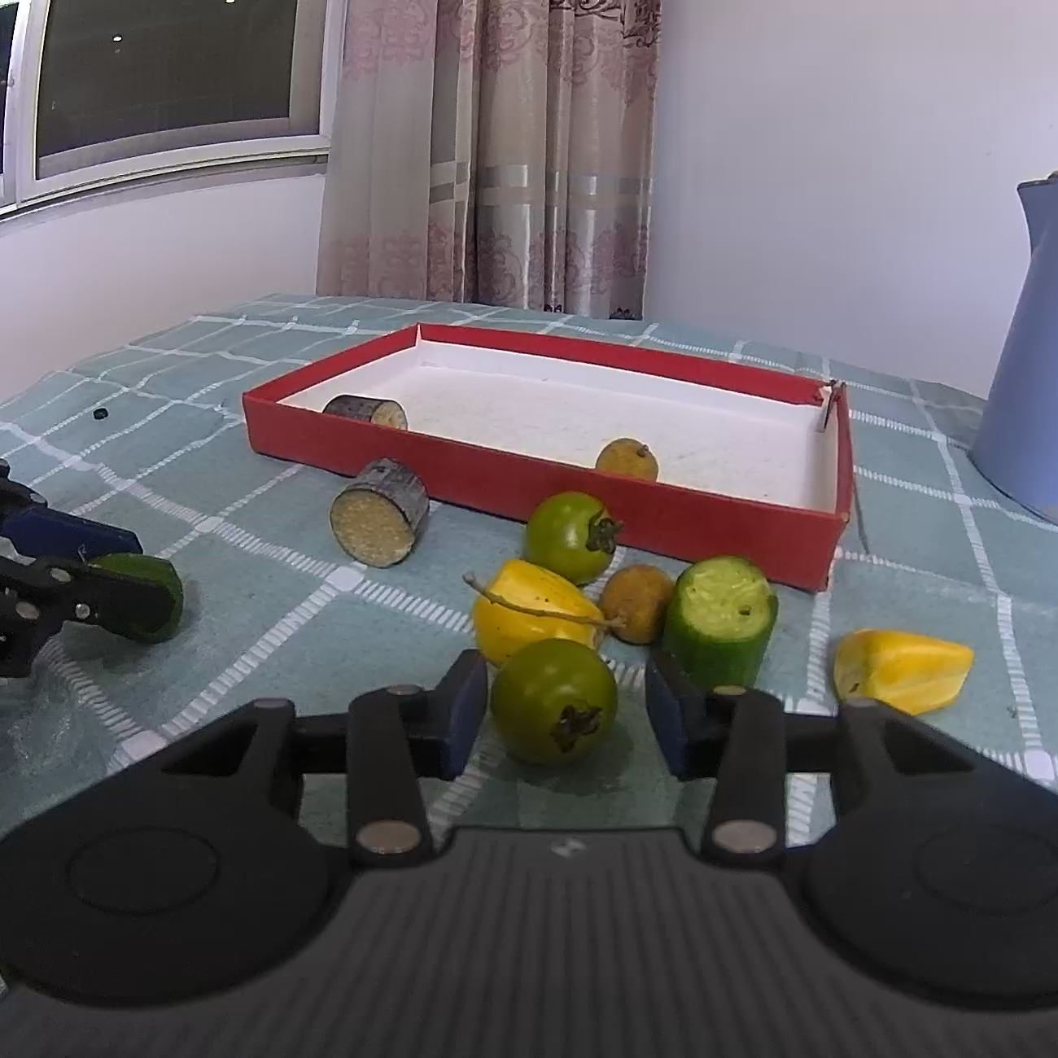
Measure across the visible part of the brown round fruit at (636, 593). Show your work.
Actual size ≈ 2.7 cm
Edges: (620, 639), (647, 564)
Size in pixels = √((647 - 620)² + (639 - 564)²) = 80 px
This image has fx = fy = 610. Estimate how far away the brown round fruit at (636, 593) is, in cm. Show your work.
Distance = focal length × actual size / size in pixels = 610 × 2.7 / 80 = 20.6 cm
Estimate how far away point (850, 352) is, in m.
1.09
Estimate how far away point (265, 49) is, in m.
0.73
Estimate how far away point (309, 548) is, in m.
0.24
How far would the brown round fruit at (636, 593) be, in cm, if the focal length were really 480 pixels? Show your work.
Distance = focal length × actual size / size in pixels = 480 × 2.7 / 80 = 16.2 cm
